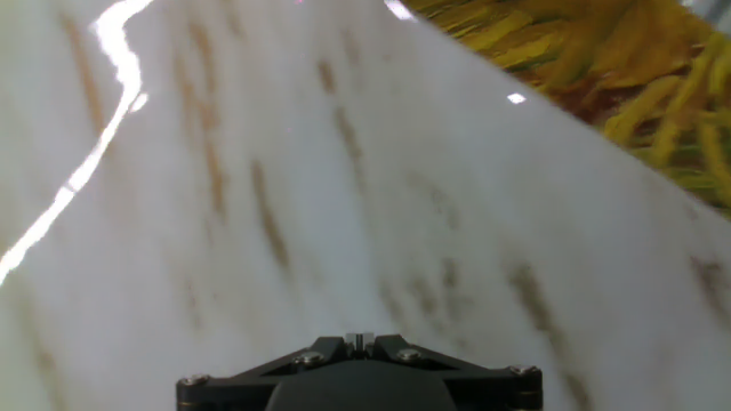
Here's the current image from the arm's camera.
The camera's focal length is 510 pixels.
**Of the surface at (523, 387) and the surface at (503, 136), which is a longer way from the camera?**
The surface at (503, 136)

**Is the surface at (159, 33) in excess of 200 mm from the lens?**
Yes

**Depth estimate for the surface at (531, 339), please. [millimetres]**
282 mm

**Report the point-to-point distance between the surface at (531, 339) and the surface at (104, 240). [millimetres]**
248 mm

